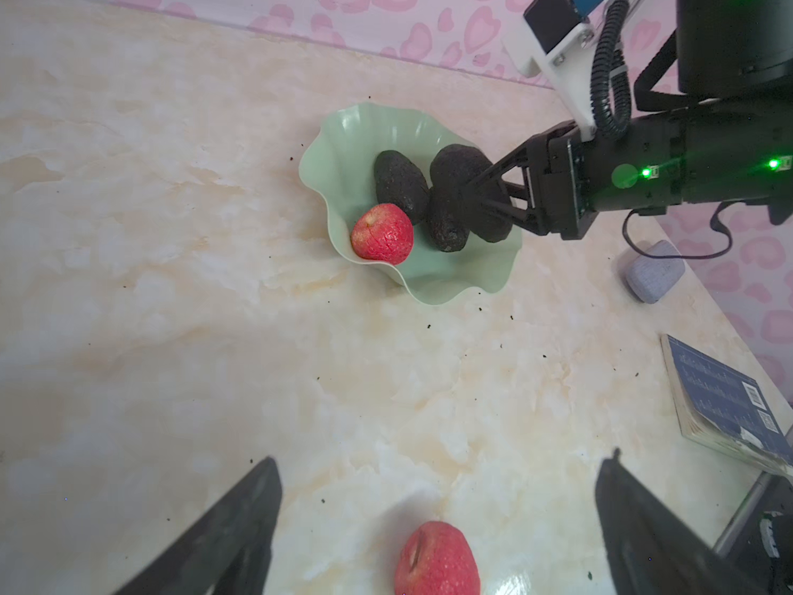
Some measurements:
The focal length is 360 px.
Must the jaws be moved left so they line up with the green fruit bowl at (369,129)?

yes

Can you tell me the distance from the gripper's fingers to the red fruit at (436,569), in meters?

0.161 m

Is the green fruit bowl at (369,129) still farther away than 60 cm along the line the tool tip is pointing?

no

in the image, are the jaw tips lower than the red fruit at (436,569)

no

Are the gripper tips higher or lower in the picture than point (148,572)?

higher

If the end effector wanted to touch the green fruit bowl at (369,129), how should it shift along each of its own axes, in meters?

left 0.066 m; up 0.045 m; forward 0.343 m

